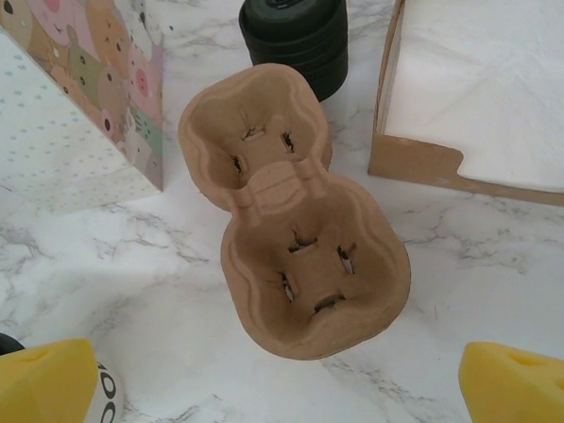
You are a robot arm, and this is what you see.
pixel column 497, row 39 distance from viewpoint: 31.7 cm
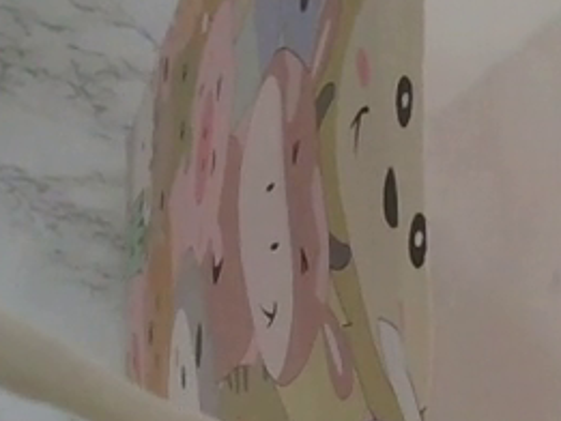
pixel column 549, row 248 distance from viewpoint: 23.6 cm
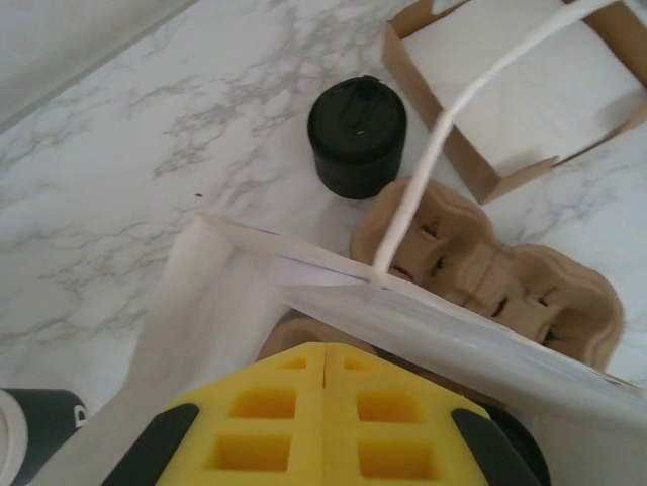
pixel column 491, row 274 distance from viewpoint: 31.2 cm
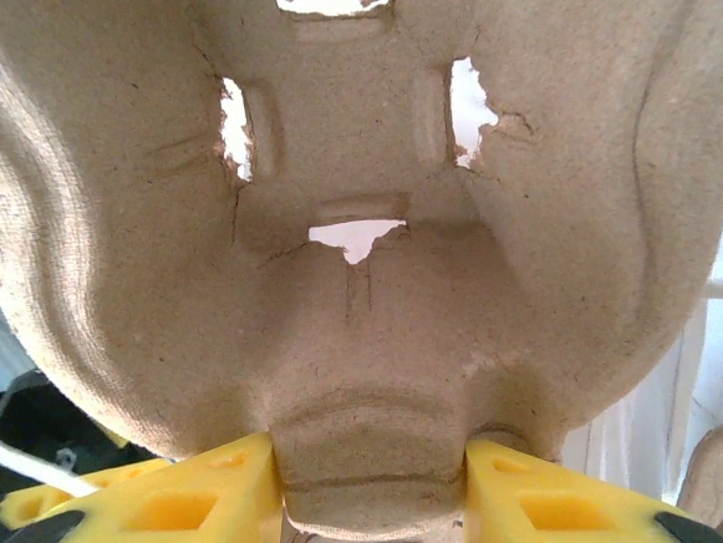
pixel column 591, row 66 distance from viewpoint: 6.6 cm
